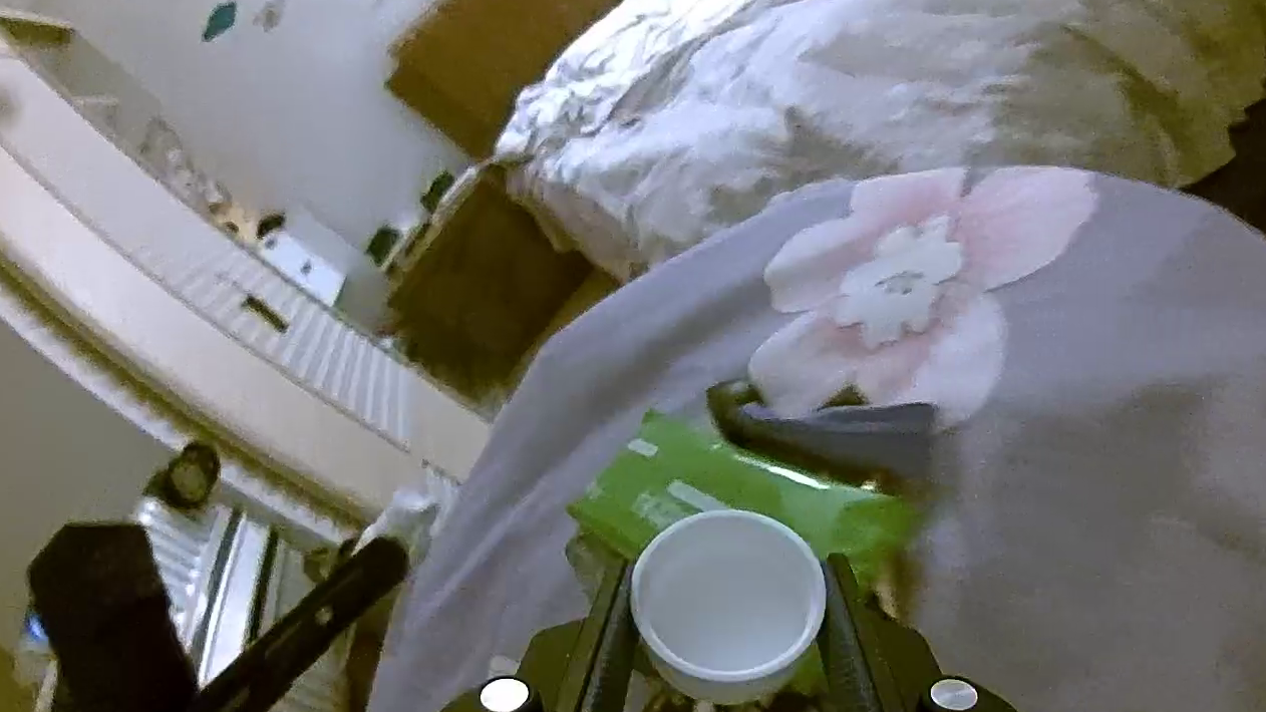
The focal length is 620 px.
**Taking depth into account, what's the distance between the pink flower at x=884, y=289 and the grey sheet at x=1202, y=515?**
16.3 cm.

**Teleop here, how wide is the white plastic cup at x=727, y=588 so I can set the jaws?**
3.7 cm.

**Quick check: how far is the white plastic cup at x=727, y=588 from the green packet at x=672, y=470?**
13.7 cm.

